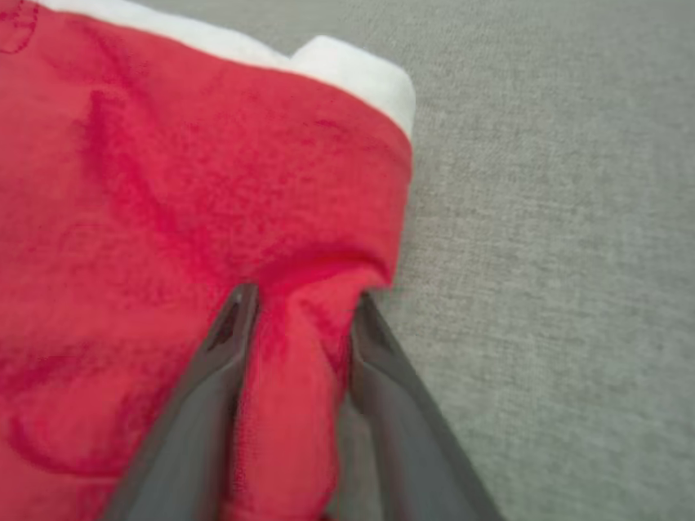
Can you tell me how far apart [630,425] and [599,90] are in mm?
99

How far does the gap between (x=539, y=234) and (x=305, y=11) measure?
138 mm

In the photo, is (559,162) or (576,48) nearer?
(559,162)

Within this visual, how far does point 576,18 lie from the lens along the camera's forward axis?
159 millimetres

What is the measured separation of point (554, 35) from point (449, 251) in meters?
0.105

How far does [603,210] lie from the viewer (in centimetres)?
10.5

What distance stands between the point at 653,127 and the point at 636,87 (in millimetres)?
19

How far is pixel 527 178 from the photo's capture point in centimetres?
11.2

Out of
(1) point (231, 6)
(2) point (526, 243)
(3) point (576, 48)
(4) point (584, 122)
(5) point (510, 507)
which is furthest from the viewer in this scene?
(1) point (231, 6)

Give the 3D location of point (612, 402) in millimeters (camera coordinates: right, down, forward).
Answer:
(48, 26, 81)

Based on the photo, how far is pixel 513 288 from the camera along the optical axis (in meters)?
0.094

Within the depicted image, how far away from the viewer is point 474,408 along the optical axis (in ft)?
0.263

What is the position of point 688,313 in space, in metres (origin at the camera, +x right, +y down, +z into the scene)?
(0.069, 0.011, 0.091)

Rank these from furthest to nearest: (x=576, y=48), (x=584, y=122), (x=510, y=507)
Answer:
1. (x=576, y=48)
2. (x=584, y=122)
3. (x=510, y=507)

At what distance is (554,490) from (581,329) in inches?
1.26

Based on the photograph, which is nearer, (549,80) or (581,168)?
(581,168)

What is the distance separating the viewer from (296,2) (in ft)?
0.588

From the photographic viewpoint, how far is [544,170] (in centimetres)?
11.3

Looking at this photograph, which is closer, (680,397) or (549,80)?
(680,397)

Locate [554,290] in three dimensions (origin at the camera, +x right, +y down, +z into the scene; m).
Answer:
(0.044, 0.006, 0.094)

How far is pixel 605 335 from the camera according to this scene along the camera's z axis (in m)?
0.088

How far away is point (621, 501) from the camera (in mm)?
73

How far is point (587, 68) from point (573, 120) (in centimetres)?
2.8
